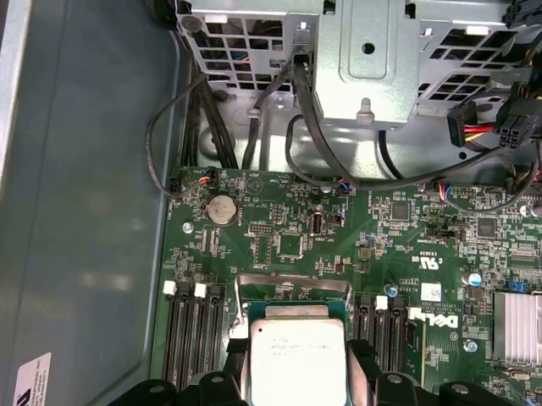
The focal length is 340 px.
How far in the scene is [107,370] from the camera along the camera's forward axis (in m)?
0.176

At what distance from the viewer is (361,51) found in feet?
0.516

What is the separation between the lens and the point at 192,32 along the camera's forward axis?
0.186m

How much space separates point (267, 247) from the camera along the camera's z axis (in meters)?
0.232

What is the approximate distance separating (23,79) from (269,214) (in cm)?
16.1

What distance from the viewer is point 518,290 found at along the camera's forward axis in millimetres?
218

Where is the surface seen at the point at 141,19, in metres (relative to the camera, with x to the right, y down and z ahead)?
(-0.071, -0.105, 0.185)

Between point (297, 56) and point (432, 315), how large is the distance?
185mm

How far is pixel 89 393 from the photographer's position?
160 mm

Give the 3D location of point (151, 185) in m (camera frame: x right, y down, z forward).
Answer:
(-0.076, -0.014, 0.216)

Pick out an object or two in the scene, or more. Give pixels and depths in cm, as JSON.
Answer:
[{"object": "green motherboard", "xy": [339, 229], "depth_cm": 23.1}]

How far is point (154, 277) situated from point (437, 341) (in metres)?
0.193

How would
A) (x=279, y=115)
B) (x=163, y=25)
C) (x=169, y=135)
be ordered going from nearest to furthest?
(x=163, y=25), (x=169, y=135), (x=279, y=115)

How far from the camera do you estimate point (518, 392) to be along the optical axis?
0.700ft

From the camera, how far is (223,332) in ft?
0.741

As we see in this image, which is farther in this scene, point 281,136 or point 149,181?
point 281,136

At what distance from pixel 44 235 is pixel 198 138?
15.5 cm
